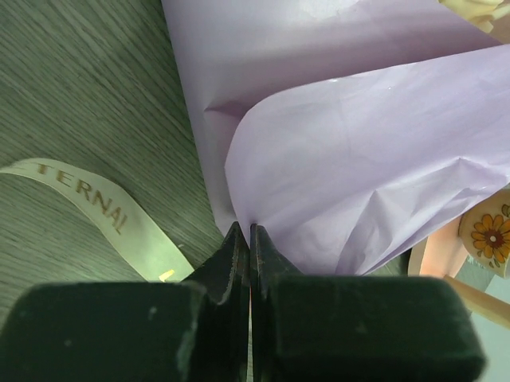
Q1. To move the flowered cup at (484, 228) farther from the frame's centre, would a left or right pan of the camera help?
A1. left

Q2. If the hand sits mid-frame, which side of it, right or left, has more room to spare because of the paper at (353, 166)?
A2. left

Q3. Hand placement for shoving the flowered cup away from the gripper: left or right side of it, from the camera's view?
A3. left

